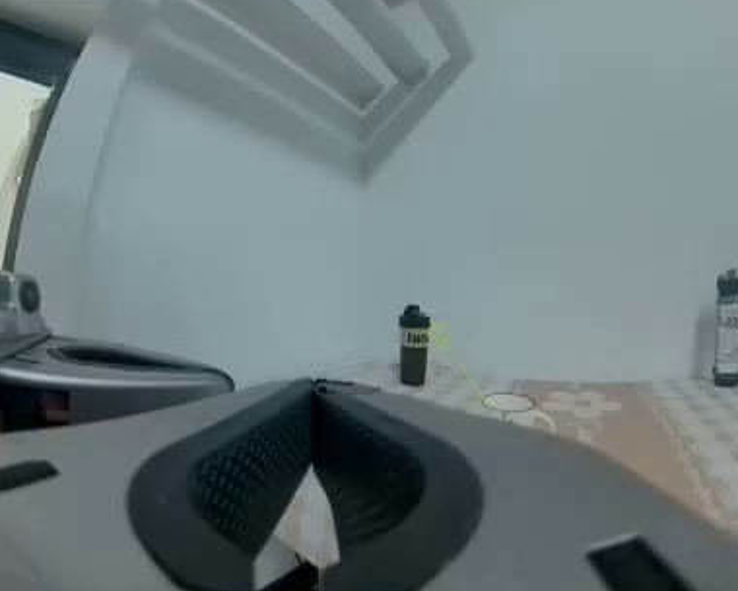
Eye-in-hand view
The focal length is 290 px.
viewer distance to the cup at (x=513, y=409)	440 millimetres
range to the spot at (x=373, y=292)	1134 millimetres
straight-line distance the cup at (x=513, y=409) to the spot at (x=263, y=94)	1017 millimetres
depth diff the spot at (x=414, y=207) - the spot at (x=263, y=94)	304 millimetres
